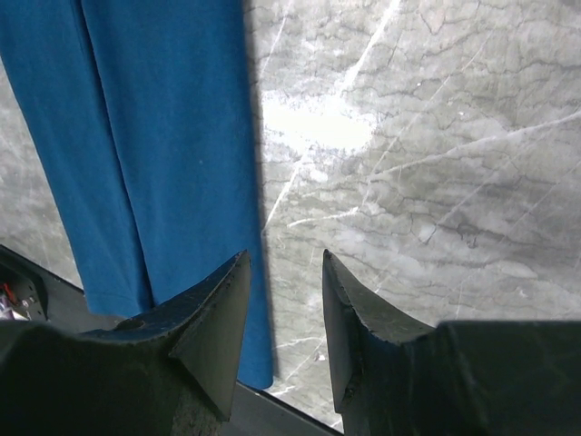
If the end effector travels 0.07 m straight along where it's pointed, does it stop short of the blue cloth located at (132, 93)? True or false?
true
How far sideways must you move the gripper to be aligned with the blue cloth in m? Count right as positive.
-0.097
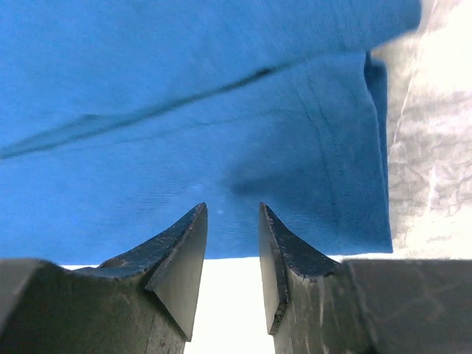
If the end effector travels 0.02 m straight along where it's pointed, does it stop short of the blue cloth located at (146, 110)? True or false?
true
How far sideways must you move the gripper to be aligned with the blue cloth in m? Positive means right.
-0.046
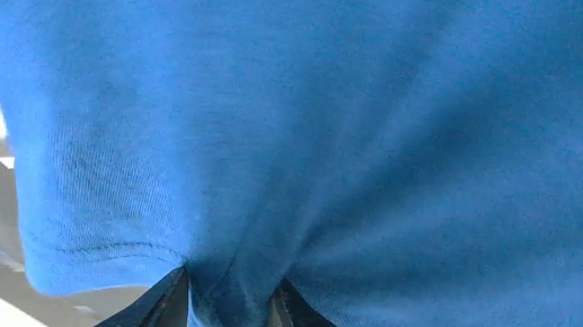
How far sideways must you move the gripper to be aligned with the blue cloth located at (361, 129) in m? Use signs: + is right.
0.033
